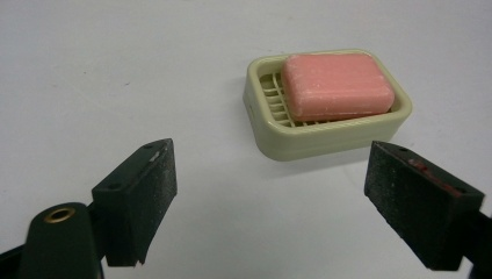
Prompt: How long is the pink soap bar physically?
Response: 7.9 cm.

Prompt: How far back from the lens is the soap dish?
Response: 17.7 cm.

